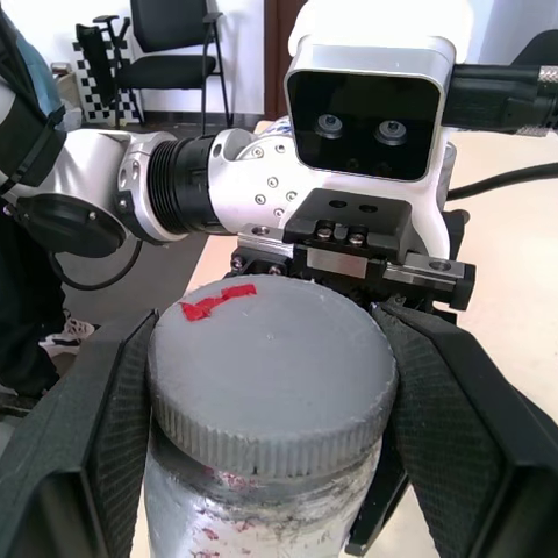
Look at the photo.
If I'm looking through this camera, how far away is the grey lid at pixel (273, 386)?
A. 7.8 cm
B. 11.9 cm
A
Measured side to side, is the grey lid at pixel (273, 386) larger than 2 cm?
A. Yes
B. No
A
